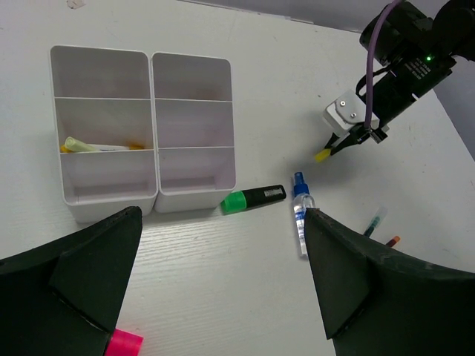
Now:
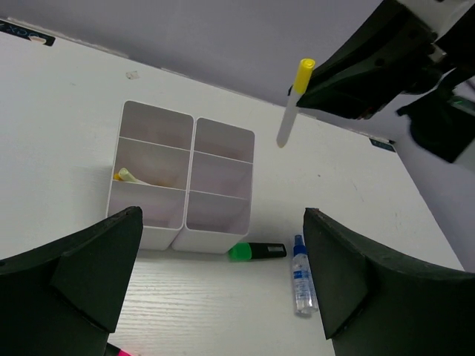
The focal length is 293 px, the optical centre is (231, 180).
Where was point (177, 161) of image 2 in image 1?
[138, 113]
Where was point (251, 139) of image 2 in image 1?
[227, 70]
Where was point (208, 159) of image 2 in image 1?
[176, 105]
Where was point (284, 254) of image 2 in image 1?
[284, 196]
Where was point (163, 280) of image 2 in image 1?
[151, 248]
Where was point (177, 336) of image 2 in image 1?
[174, 303]
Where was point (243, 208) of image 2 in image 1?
[228, 157]
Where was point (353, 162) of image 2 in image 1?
[359, 72]
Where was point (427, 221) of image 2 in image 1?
[444, 129]
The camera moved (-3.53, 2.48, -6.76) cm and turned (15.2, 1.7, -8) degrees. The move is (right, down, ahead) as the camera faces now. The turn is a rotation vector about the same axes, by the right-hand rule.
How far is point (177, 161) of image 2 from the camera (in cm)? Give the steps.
Match in image 1: (138, 113)
Lens distortion: small
Corrected for the turn = (138, 113) rotated by (-15.2, -1.7, 8) degrees = (136, 179)
Shift in x = 136 − 177 = -41 px
Pixels from centre = 136 − 231 = -95 px
Depth = (focal length × move right − pixels from centre × move ahead) ÷ shift = (293 × (-3.53) − (-95) × (-6.76)) ÷ (-41) = (-1034.29 − 642.2) ÷ (-41) = -1676.49 ÷ (-41) = 40.9 cm
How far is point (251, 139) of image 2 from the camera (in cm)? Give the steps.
Match in image 1: (227, 70)
Lens distortion: small
Corrected for the turn = (227, 70) rotated by (-15.2, -1.7, 8) degrees = (228, 152)
Shift in x = 228 − 251 = -23 px
Pixels from centre = 228 − 231 = -3 px
Depth = (focal length × move right − pixels from centre × move ahead) ÷ shift = (293 × (-3.53) − (-3) × (-6.76)) ÷ (-23) = (-1034.29 − 20.28) ÷ (-23) = -1054.57 ÷ (-23) = 45.9 cm
